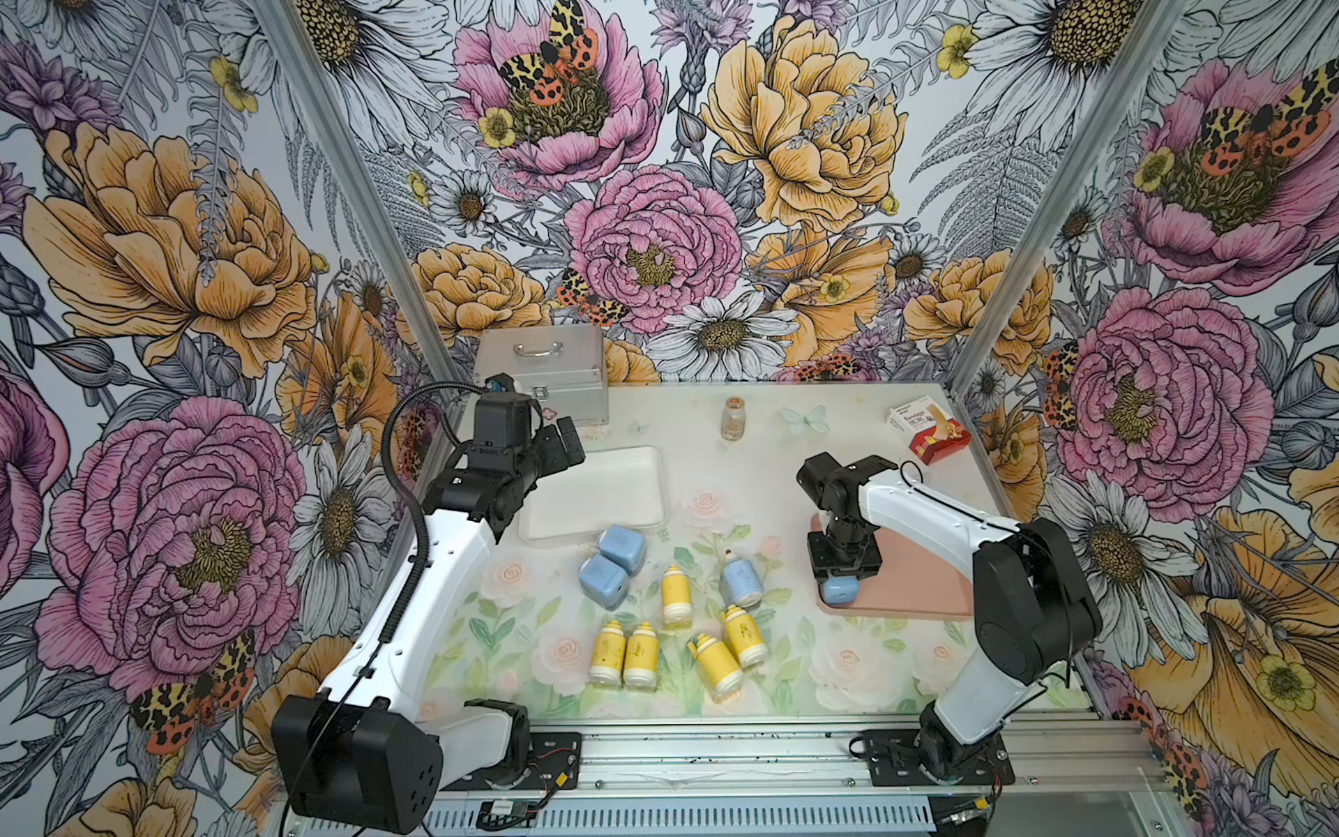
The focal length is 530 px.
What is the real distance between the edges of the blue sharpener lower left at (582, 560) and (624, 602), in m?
0.10
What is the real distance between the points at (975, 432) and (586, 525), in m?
0.90
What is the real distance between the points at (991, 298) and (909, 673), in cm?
76.1
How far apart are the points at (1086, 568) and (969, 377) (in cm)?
49.8
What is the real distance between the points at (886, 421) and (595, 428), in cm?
63.7
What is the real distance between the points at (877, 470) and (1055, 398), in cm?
52.1
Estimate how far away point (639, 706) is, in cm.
80.5
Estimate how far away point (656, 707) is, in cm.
80.6
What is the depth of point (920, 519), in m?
0.58
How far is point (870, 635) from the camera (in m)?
0.88
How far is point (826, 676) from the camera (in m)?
0.83
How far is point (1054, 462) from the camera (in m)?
0.96
